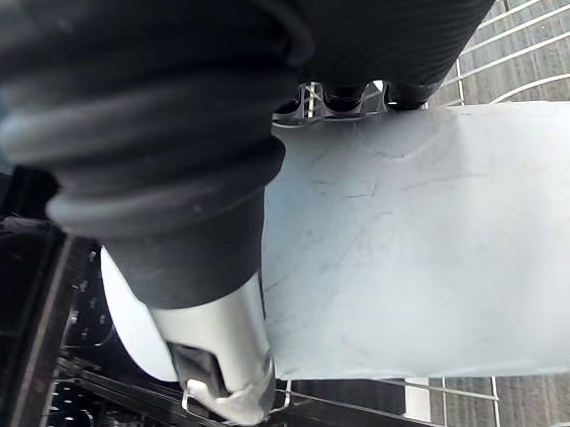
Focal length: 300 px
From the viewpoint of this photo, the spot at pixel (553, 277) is 8 centimetres away.
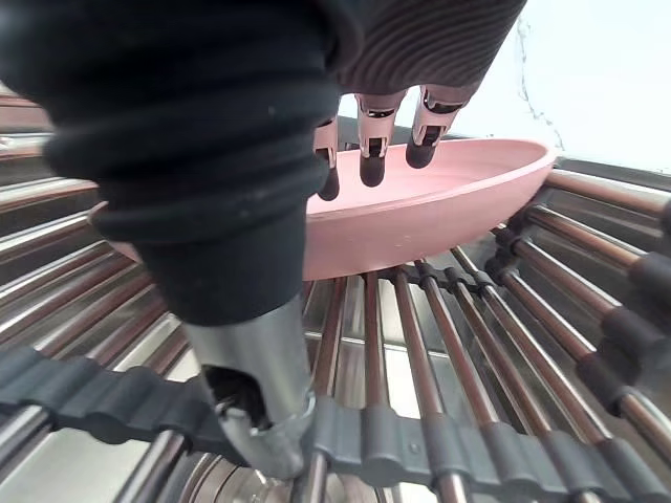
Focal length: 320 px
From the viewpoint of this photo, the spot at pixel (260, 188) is 5 centimetres away.
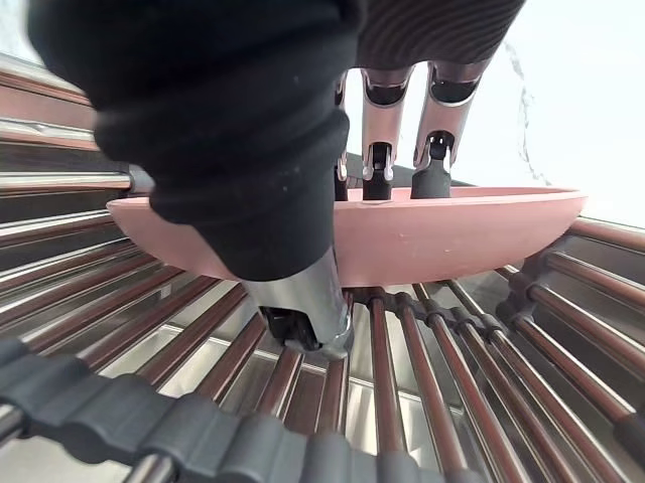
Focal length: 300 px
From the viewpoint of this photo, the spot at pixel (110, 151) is 4 centimetres away.
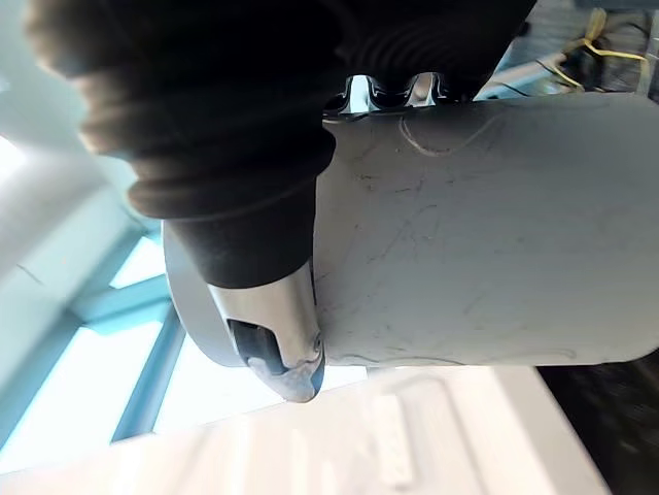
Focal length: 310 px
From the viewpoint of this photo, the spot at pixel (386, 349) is 9 centimetres away.
